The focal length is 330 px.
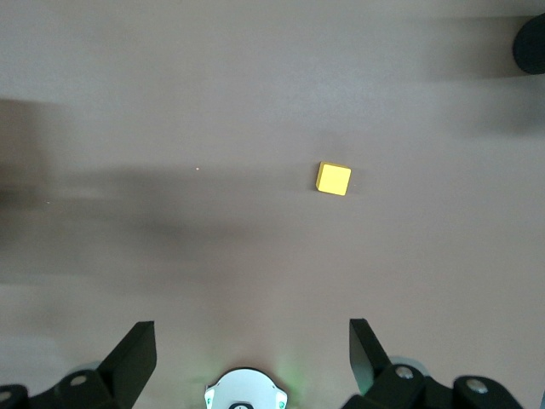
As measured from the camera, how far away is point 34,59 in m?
0.599

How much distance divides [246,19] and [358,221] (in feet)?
1.401

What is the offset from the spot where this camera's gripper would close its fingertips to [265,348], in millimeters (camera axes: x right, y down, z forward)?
(-10, 260, 569)

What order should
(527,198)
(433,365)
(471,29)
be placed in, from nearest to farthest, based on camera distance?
(471,29)
(527,198)
(433,365)

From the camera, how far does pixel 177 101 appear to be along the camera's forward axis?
2.006 feet

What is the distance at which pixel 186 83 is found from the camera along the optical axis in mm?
603

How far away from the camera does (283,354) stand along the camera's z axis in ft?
2.413

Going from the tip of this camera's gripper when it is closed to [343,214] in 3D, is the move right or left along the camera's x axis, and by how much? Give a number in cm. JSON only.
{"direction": "right", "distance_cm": 14.8}

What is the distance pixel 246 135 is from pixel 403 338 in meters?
0.548

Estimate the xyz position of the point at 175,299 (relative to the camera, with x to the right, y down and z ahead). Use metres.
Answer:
(-0.213, 0.202, 0.709)

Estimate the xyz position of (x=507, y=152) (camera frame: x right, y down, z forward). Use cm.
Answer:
(43.9, -10.0, 61.7)

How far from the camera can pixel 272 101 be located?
0.607 metres

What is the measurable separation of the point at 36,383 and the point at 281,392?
580mm

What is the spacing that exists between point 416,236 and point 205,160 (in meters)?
0.446

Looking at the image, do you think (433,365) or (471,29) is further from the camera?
(433,365)

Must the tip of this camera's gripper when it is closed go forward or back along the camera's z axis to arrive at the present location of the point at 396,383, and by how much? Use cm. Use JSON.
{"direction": "back", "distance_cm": 6.4}

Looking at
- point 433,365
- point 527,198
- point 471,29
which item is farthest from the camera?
point 433,365

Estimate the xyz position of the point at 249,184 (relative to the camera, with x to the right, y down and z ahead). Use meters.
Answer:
(-0.050, -0.042, 0.645)

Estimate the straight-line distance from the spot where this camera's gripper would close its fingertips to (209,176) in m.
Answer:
0.507

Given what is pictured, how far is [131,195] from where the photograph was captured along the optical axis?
65.7 cm

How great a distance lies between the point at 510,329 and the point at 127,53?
0.955 metres

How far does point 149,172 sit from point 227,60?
260 millimetres

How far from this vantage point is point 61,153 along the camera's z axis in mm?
640

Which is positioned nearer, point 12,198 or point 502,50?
point 502,50

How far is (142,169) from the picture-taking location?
0.644 meters

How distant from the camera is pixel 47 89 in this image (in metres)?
0.612

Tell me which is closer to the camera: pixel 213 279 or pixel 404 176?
pixel 404 176
